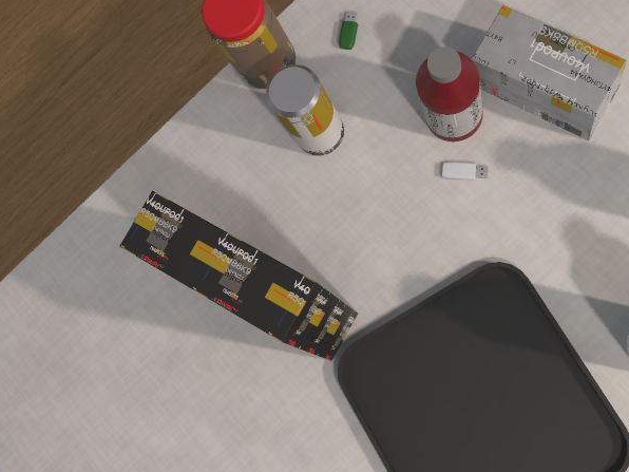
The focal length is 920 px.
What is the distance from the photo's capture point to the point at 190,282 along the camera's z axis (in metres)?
0.766

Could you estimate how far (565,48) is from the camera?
0.875m

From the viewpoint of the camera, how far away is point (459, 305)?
92.0 cm

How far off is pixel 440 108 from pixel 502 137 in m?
0.116

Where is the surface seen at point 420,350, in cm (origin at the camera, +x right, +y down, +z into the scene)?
(10.6, 11.4, 91.9)

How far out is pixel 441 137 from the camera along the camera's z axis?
0.955 metres

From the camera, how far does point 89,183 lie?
1904 mm

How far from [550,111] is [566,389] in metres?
0.271

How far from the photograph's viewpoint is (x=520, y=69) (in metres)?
0.880

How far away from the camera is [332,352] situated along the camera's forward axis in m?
0.923

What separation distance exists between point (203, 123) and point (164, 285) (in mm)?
187

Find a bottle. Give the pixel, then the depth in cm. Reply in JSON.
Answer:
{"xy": [450, 94], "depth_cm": 84.9}

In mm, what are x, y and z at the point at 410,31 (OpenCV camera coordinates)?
(104, -222, 994)

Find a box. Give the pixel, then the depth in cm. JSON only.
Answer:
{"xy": [239, 278], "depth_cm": 75.8}

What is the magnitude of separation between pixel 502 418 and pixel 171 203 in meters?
0.381

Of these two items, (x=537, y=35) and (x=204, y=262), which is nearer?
(x=204, y=262)

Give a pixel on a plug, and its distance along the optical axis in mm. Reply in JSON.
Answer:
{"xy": [348, 31], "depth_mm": 998}

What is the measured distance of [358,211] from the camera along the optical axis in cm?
96.5
